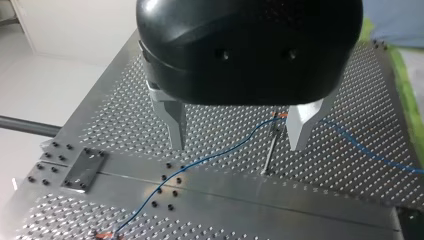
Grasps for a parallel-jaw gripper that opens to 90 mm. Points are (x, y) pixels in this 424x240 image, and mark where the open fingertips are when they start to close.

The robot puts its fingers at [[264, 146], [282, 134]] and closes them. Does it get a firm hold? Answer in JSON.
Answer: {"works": true}

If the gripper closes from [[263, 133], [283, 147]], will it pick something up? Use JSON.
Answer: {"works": true}

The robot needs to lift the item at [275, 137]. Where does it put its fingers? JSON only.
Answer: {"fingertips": [[264, 131], [283, 148]]}

